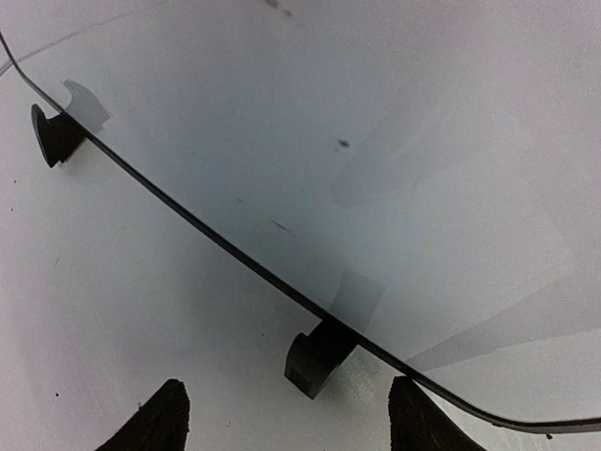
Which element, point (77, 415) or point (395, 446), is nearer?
point (395, 446)

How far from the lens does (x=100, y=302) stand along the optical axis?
12.6 cm

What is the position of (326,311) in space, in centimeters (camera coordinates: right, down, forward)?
(0.9, 2.9, 11.1)

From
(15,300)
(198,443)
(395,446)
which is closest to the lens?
(395,446)

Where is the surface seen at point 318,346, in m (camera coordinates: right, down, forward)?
(0.006, 0.038, 0.101)

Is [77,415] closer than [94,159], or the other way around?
[77,415]

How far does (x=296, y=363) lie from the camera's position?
0.103 meters

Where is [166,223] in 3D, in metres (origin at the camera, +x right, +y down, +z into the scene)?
(-0.055, -0.001, 0.132)

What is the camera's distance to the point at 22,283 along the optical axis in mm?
133

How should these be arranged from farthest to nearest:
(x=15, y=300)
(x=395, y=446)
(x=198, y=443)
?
(x=15, y=300) → (x=198, y=443) → (x=395, y=446)

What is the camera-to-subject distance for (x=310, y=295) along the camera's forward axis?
10.8 cm

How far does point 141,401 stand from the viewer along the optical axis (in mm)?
113

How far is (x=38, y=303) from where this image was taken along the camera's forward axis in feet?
0.423

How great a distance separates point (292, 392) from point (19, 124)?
0.760ft

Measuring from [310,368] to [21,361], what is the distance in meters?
0.150

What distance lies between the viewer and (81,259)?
13.2cm

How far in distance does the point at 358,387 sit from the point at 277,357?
3.1cm

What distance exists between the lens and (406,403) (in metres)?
0.083

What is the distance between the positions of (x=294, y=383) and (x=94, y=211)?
116 millimetres

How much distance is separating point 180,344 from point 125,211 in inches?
2.47

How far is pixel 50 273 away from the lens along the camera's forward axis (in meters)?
0.132

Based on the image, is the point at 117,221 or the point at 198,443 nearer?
the point at 198,443

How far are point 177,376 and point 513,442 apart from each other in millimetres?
133
